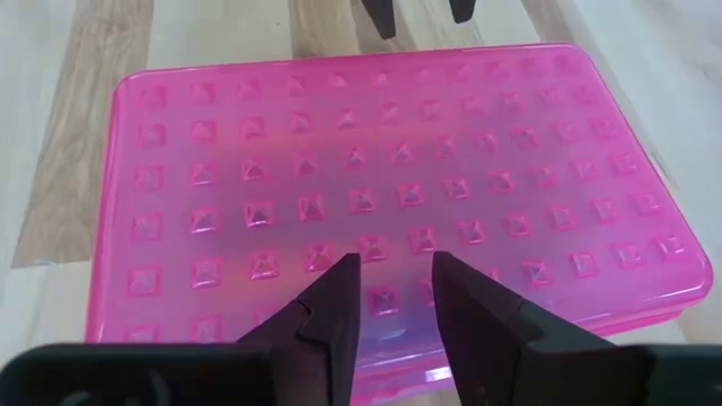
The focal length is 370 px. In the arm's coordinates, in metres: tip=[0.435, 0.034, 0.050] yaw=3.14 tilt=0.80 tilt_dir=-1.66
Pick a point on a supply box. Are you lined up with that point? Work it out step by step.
Supply box: at (384, 192)
Spot straight below the gripper: (392, 276)
Error right in the picture ≈ -0.002 m
Error up in the picture ≈ 0.029 m
Picture right, in the arm's axes = (cos(yaw), sin(yaw)) = (cos(3.14), sin(3.14)) = (-1.000, 0.002)
Picture up, in the arm's axes = (-sin(yaw), cos(yaw)) = (-0.002, -1.000)
Move = error right × picture right + error up × picture up = -0.002 × (-1.000, 0.002) + 0.029 × (-0.002, -1.000) = (0.002, -0.029) m
New position = tip + move = (0.435, 0.034) + (0.002, -0.029) = (0.437, 0.005) m
Distance to move = √(0.002² + (-0.029)²) = 0.029 m
Lined up (within 0.02 m)? 0.029 ≥ 0.02, so no
